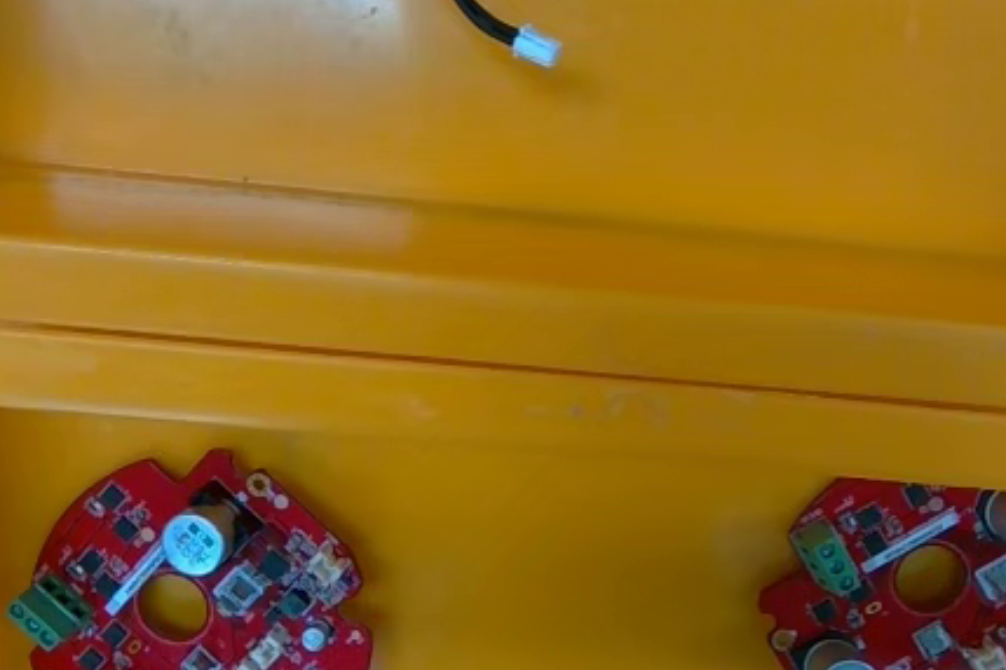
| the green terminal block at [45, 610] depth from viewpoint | 23.2 cm |
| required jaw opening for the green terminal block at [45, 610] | 1.6 cm |
